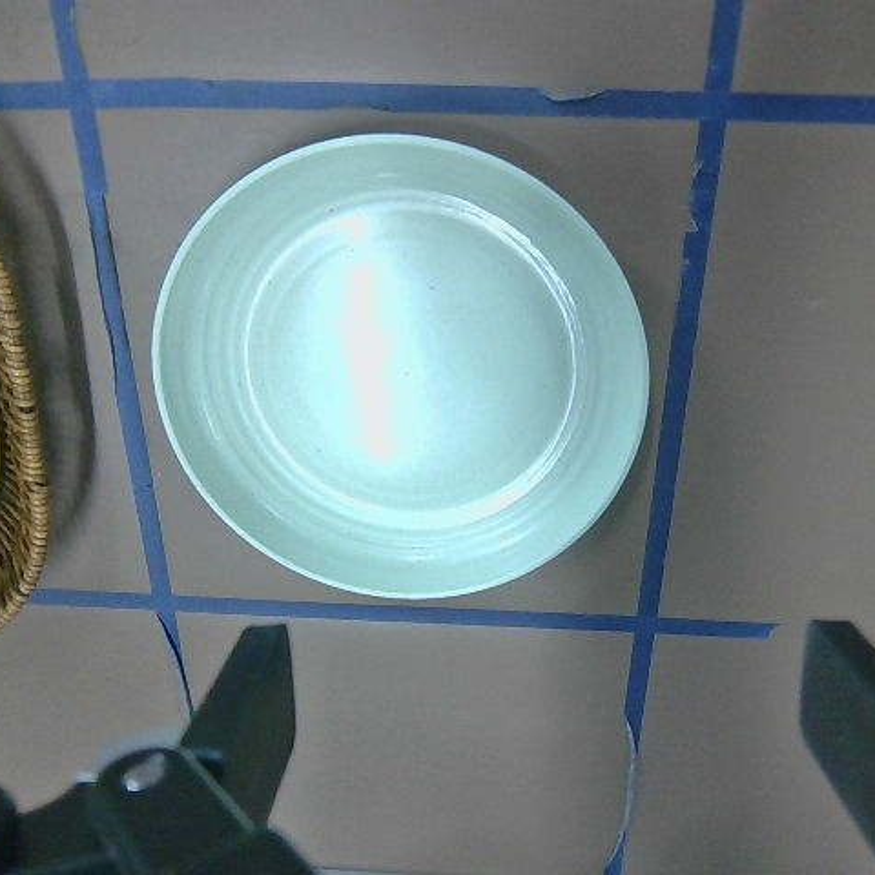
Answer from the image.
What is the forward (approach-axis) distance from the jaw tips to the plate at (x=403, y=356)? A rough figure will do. 20 cm
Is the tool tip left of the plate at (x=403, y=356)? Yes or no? no
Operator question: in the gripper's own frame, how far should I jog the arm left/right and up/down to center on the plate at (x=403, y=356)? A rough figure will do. 5 cm to the left and 3 cm up
